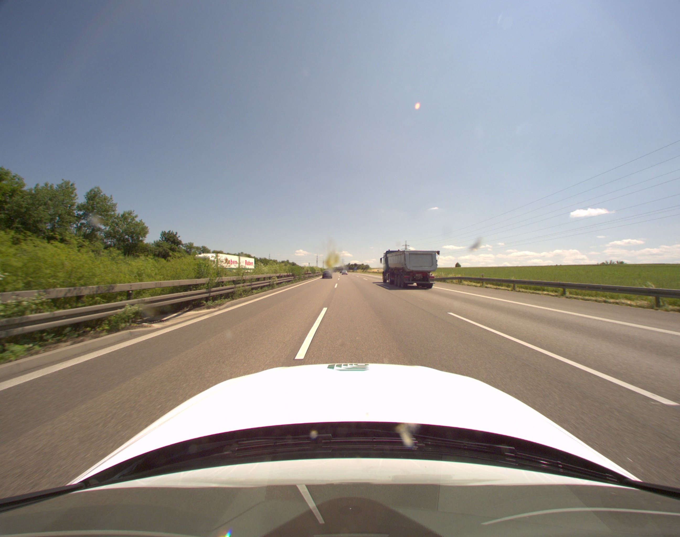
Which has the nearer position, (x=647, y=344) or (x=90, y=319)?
(x=647, y=344)

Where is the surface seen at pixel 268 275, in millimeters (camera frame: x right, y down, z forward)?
(-5818, 656, 19400)

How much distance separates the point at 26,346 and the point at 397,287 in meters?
19.4

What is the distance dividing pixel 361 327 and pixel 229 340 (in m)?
3.17

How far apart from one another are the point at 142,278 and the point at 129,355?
13.6 ft

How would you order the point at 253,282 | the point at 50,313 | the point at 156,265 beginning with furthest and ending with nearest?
1. the point at 253,282
2. the point at 156,265
3. the point at 50,313

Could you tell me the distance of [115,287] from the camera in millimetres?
6454

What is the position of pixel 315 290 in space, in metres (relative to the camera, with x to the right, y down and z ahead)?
(-2.08, 1.70, 18.40)

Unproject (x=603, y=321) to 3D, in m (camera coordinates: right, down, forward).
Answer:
(7.19, 1.50, 7.08)

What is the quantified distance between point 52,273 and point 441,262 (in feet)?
62.0

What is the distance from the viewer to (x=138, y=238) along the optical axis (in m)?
38.8

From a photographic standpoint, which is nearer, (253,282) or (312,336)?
(312,336)

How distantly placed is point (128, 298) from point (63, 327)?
5.14 feet

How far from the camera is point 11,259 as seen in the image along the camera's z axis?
15.1 ft

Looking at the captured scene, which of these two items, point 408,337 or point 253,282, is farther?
point 253,282

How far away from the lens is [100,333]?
18.6ft

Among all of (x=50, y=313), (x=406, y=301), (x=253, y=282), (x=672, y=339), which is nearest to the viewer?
(x=50, y=313)

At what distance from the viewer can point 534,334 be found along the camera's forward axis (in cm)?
564

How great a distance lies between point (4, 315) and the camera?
13.7 ft

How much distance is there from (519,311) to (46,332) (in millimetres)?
12516

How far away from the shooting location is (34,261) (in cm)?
493

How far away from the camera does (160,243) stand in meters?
44.7

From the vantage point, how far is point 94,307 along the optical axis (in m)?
5.68
